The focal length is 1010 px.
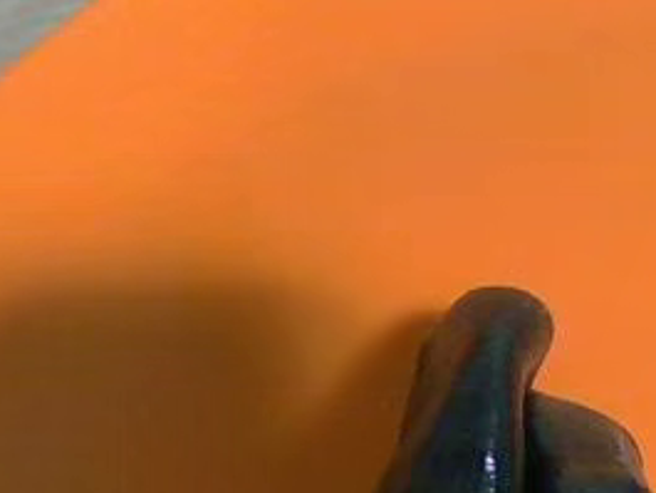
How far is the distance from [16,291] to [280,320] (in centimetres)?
3.4

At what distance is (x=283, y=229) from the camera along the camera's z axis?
0.123 meters

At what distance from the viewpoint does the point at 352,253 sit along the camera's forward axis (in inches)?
4.68

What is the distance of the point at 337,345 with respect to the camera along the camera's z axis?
4.41 inches

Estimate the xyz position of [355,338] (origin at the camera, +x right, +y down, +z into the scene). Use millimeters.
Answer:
(3, 10, 112)

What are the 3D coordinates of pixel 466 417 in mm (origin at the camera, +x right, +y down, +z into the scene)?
(11, 13, 75)

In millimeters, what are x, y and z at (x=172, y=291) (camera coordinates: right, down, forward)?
(-19, 6, 121)

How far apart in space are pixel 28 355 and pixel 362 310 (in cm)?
4.0

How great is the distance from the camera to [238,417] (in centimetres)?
10.9

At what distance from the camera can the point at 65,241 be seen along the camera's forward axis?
0.127 metres

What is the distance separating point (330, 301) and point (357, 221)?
11 millimetres

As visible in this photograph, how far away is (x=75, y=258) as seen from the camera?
0.126 m

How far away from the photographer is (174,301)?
0.394 feet

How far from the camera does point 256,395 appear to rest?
0.111m

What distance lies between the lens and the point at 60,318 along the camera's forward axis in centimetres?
12.2
